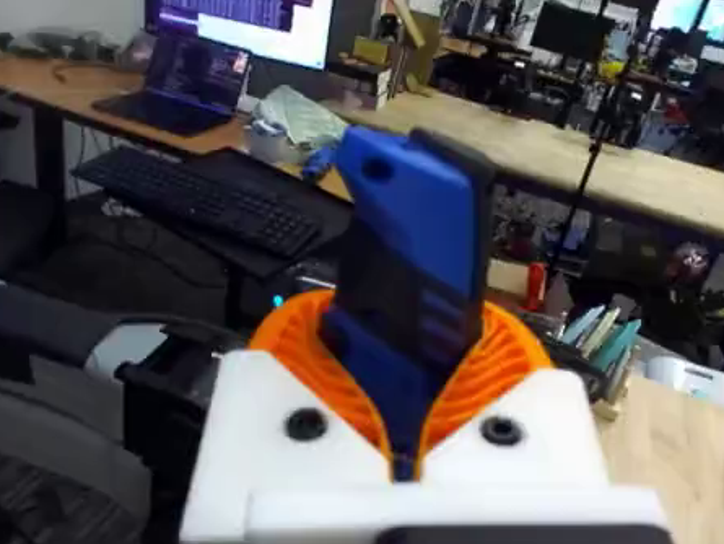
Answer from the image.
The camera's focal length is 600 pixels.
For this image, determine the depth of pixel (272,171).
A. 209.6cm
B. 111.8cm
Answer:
B
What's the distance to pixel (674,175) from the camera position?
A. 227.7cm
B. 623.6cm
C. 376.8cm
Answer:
A
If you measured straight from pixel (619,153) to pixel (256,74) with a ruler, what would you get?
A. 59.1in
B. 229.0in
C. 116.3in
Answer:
A
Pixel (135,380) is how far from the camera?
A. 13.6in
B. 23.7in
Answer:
A
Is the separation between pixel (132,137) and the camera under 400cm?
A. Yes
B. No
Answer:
A
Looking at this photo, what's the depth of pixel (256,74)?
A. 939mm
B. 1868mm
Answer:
B
